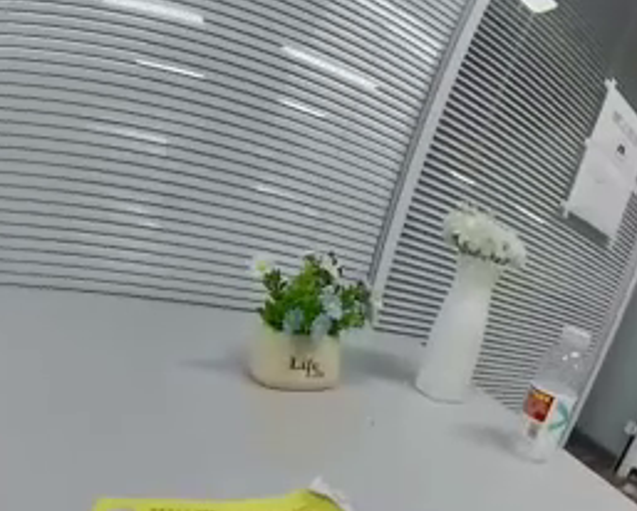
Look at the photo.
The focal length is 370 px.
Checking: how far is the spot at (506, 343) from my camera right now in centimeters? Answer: Approx. 111.5 cm
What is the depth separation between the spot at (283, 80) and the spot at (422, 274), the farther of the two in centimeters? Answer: Approx. 13.5 cm
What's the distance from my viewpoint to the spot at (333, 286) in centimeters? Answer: Approx. 52.5 cm
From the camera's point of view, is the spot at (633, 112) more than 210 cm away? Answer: No
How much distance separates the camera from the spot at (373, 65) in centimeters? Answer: Approx. 90.4 cm
